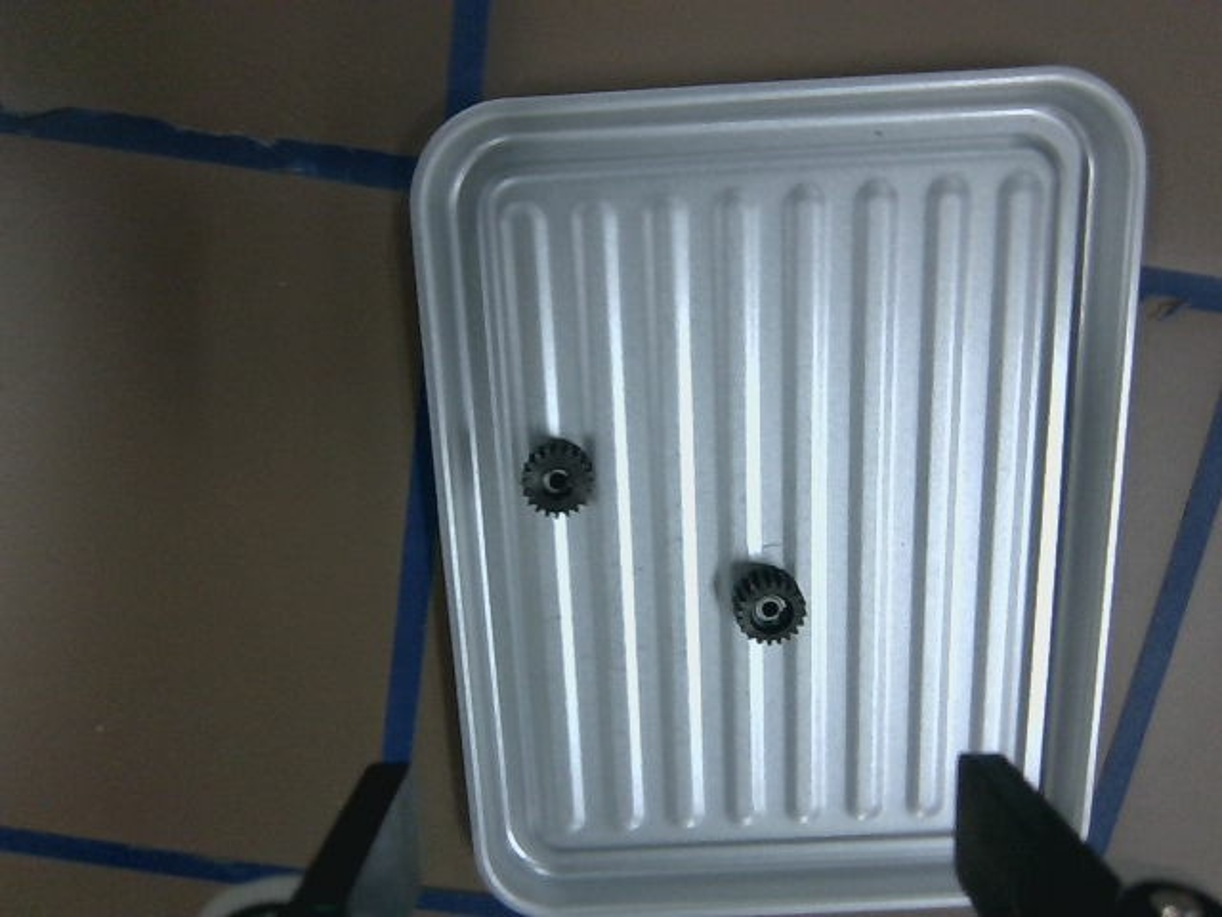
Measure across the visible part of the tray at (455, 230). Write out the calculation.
True size ≈ 20.3 cm
Edge pixels: (438, 492), (1121, 492)
Apparent size = 1121 − 438 = 683 px
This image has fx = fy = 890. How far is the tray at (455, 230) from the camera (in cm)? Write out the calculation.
Distance from the camera = focal length × true size ÷ apparent size = 890 × 20.3 ÷ 683 = 26.5 cm
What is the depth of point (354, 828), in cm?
12.3
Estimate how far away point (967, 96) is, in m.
0.241
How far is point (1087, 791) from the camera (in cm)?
28.5
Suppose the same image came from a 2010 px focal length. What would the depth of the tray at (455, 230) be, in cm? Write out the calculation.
Distance from the camera = focal length × true size ÷ apparent size = 2010 × 20.3 ÷ 683 = 59.7 cm
